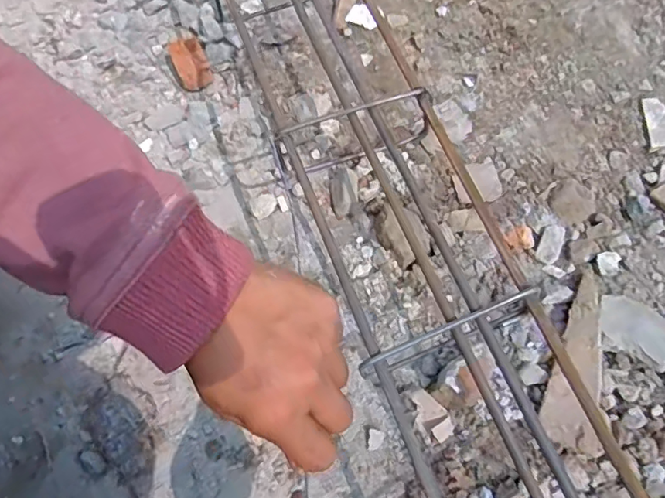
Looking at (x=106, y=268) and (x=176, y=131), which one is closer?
(x=106, y=268)

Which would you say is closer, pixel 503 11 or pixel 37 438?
pixel 37 438

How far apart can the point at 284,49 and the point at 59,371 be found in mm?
503

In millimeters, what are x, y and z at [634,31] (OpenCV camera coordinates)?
(415, -299, 712)

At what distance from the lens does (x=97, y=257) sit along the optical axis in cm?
21.9

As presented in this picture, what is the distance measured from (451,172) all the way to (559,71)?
211 millimetres

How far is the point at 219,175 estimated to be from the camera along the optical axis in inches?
25.96

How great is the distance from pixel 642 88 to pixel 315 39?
440mm

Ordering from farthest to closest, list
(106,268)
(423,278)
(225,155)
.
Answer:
1. (225,155)
2. (423,278)
3. (106,268)

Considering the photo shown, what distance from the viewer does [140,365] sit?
1.767ft

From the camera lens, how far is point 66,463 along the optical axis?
50.2cm

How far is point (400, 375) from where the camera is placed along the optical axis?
0.539 m

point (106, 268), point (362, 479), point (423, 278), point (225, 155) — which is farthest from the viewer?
point (225, 155)

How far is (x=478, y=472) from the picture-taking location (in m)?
0.489

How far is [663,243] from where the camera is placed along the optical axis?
0.592 m

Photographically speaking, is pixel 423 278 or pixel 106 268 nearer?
pixel 106 268

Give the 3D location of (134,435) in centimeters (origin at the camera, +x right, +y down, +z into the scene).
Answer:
(-18.8, 17.8, 49.4)

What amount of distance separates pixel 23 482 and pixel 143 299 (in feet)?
1.280

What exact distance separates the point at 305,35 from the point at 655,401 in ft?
2.037

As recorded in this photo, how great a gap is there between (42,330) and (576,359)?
0.558 m

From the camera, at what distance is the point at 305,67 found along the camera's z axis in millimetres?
724

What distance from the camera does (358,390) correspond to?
21.02 inches

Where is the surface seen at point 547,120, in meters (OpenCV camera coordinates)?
(0.271, -0.163, 0.655)
